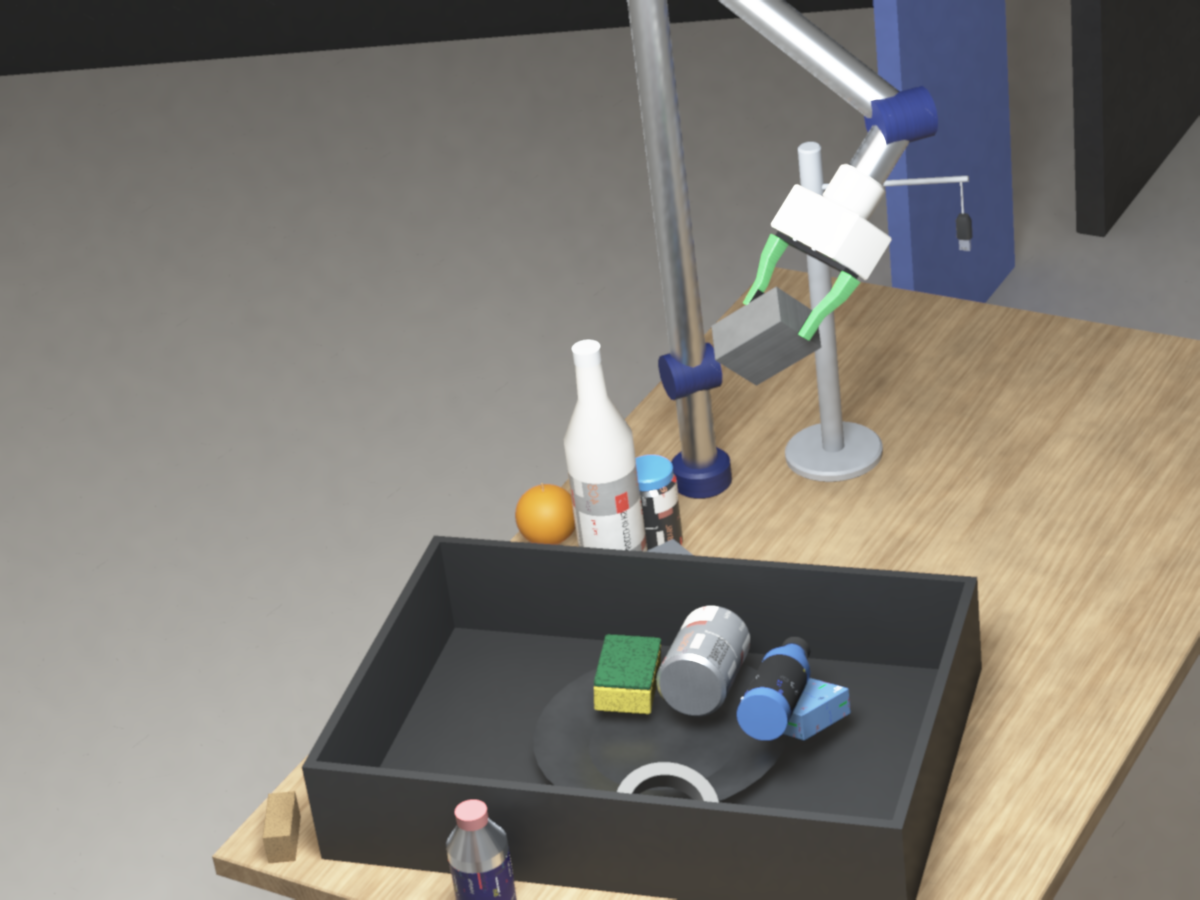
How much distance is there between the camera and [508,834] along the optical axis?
9.053ft

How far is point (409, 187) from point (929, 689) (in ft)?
9.160

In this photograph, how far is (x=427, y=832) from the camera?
278.9 centimetres

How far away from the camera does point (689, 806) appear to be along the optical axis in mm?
2673

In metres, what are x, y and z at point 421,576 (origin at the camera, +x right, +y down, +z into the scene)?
(-0.192, 0.136, 3.045)

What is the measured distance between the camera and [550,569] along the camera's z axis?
307.0 centimetres

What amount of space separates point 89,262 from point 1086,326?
8.138ft

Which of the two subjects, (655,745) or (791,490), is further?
(791,490)

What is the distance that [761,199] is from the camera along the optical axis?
535.0cm

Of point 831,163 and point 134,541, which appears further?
point 831,163

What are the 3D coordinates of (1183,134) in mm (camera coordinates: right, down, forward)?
(1104, -597, 5363)

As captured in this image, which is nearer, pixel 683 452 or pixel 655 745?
pixel 655 745

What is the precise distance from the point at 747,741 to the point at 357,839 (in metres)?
0.414

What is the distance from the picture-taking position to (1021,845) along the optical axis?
275.4 cm

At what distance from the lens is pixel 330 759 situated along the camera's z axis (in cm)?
283.1

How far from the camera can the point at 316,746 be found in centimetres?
281.4

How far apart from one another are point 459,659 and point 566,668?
0.123m
